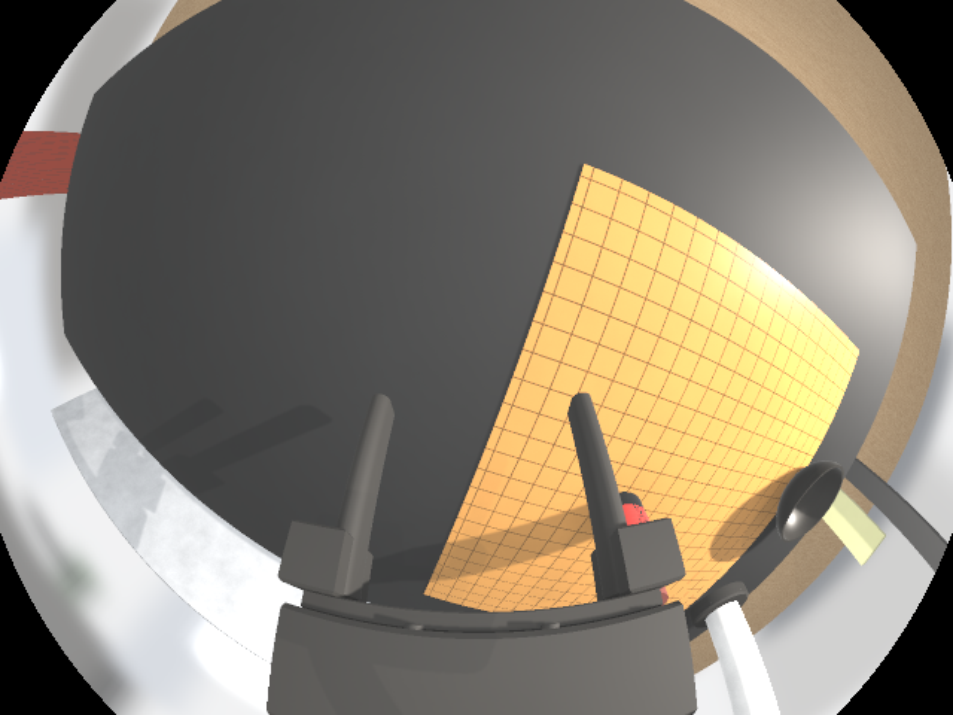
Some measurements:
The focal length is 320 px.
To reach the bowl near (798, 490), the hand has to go right.
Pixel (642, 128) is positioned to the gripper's right.
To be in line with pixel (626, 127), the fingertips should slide 3.6 inches right.
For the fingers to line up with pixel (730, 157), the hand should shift 6.8 inches right.
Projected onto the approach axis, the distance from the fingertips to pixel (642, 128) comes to 4.5 inches.
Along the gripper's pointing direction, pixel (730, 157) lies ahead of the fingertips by 4.2 inches.
